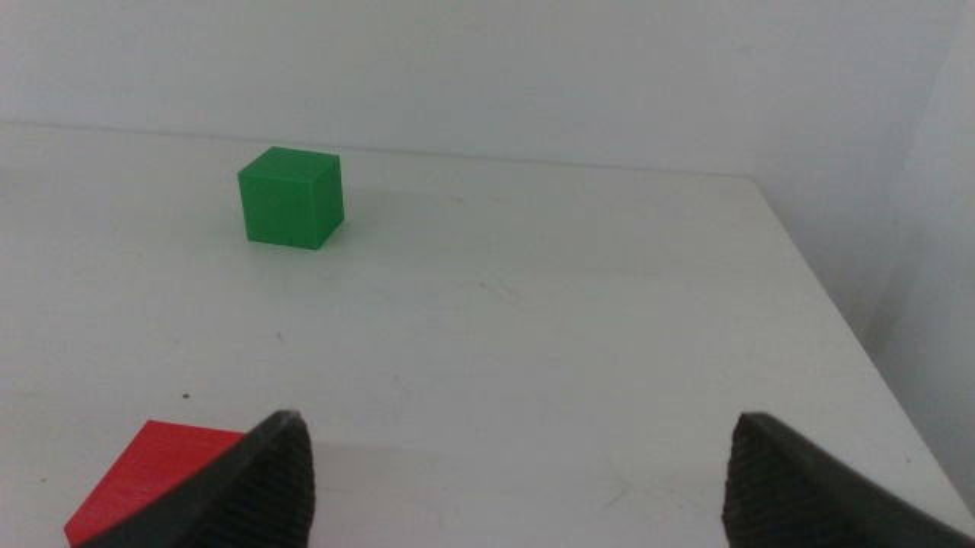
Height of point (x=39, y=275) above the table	0 millimetres.
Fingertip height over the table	158 millimetres.
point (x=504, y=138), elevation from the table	20 millimetres.
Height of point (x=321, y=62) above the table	77 millimetres.
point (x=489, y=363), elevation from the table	0 millimetres.
